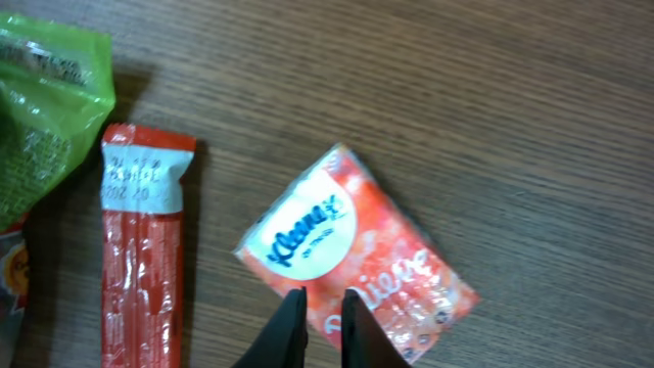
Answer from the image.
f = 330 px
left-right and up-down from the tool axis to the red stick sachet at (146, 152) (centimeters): 6 left and 3 up
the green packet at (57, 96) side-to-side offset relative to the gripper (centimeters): 10 left
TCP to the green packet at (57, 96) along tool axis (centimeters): 5
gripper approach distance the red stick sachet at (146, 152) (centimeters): 4
